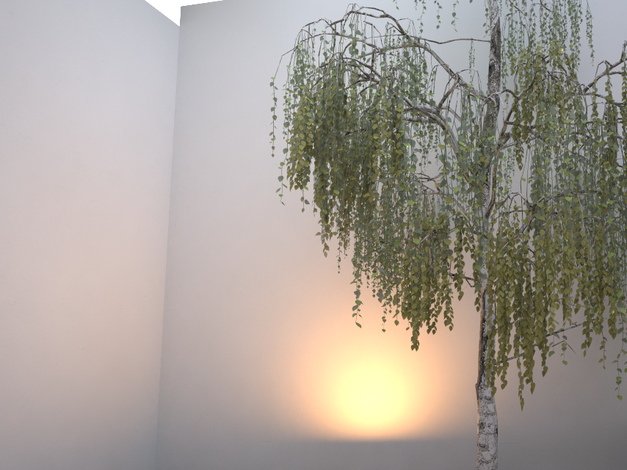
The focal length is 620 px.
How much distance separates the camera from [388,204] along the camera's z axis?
3.25 meters

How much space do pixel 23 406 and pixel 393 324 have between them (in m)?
1.99

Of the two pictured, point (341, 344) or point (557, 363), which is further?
point (341, 344)

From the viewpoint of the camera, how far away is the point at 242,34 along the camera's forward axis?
4780mm

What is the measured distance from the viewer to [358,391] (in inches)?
155

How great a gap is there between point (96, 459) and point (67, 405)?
408 millimetres

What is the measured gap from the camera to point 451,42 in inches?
160

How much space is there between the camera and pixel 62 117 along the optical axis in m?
4.03

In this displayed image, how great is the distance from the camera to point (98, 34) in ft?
14.2

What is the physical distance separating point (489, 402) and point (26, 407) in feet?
7.94

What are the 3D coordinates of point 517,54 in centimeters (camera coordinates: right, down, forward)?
(126, -117, 386)

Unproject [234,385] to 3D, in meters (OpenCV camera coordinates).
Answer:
(-0.49, 1.00, 4.32)

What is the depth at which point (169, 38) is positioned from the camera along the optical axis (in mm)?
4913

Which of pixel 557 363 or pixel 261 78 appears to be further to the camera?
pixel 261 78

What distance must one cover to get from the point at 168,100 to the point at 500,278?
3.35 metres

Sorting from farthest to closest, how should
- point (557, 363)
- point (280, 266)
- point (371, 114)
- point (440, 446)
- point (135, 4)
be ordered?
point (135, 4) → point (280, 266) → point (440, 446) → point (557, 363) → point (371, 114)

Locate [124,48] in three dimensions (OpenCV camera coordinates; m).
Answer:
(-1.19, -1.19, 4.51)

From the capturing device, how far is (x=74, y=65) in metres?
4.14

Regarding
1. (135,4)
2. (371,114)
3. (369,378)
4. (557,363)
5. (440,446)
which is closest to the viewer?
(371,114)

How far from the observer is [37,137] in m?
3.87

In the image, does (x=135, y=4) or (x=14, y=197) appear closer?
(x=14, y=197)

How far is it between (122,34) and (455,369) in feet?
9.99

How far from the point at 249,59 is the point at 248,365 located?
214 centimetres
